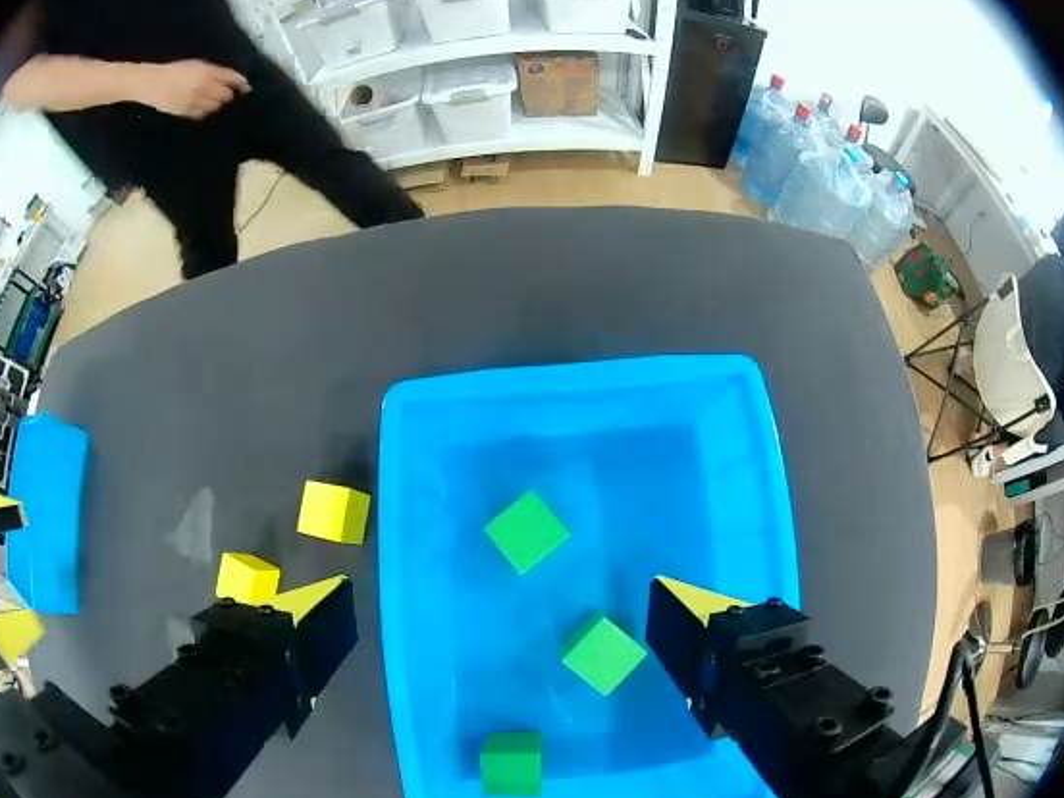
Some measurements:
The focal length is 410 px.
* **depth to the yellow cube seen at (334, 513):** 20 centimeters
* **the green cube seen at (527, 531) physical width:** 3 centimeters
